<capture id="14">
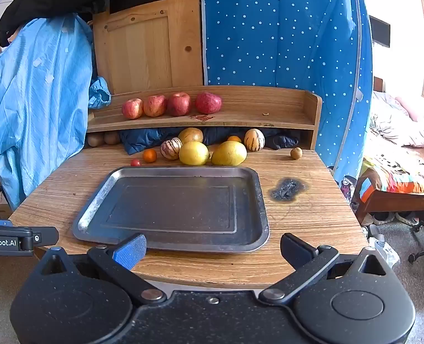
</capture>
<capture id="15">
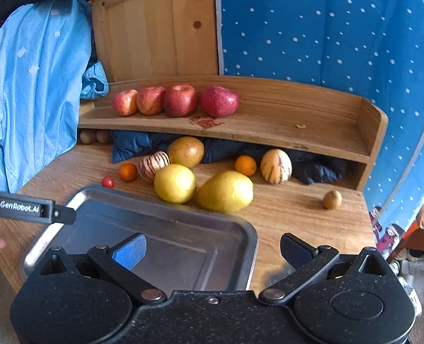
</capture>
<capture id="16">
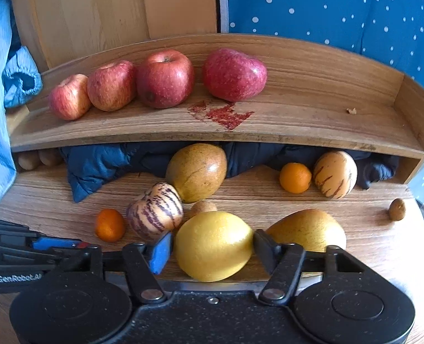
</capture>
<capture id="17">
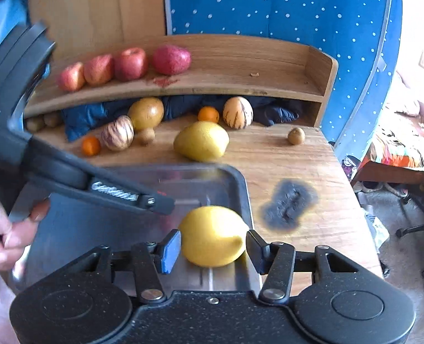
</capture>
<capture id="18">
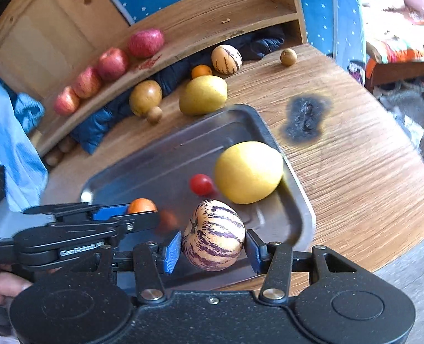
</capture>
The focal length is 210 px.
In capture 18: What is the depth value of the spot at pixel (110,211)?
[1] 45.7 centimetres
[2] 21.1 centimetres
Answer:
[2] 21.1 centimetres
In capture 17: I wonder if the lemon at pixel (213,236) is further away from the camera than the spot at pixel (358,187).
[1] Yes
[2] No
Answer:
[2] No
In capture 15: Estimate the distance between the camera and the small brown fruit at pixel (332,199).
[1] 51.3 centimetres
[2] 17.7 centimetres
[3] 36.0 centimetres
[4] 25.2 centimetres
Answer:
[4] 25.2 centimetres
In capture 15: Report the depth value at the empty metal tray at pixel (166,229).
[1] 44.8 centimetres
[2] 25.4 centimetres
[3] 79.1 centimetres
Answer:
[2] 25.4 centimetres
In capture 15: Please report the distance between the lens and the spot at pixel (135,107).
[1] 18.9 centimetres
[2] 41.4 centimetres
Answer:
[2] 41.4 centimetres
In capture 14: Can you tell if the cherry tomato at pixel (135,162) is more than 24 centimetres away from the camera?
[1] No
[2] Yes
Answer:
[2] Yes
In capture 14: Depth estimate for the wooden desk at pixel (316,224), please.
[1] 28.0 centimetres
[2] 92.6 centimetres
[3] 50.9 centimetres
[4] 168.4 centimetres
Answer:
[1] 28.0 centimetres
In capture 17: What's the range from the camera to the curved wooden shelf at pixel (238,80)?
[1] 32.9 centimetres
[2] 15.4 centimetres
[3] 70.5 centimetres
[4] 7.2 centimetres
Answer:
[1] 32.9 centimetres
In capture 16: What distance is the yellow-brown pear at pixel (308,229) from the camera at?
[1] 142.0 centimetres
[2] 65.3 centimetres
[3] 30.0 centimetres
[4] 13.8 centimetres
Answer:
[4] 13.8 centimetres
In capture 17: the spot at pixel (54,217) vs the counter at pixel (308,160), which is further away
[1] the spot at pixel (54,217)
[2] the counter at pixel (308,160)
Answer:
[2] the counter at pixel (308,160)
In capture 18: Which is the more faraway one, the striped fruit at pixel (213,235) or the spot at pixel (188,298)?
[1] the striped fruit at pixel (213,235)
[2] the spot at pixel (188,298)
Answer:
[1] the striped fruit at pixel (213,235)
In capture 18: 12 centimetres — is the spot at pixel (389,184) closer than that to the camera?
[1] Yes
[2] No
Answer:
[2] No
